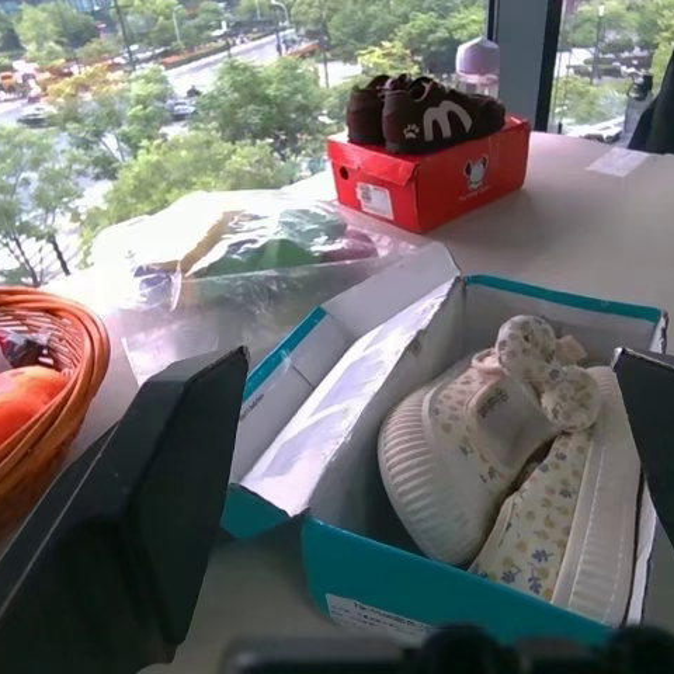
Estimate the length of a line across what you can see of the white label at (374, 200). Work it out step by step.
Actual size ≈ 3.7 cm
Opposite edges: (357, 195), (391, 205)
Size in the image = √((391 - 357)² + (205 - 195)²) = 35 px
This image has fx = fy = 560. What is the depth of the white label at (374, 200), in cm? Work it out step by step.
Depth = focal length × actual size / size in the image = 560 × 3.7 / 35 = 59.2 cm
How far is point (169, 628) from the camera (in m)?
0.069
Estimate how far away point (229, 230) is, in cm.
41.6
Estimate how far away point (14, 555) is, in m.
0.058
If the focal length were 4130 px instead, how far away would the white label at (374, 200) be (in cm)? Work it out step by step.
Depth = focal length × actual size / size in the image = 4130 × 3.7 / 35 = 436.6 cm
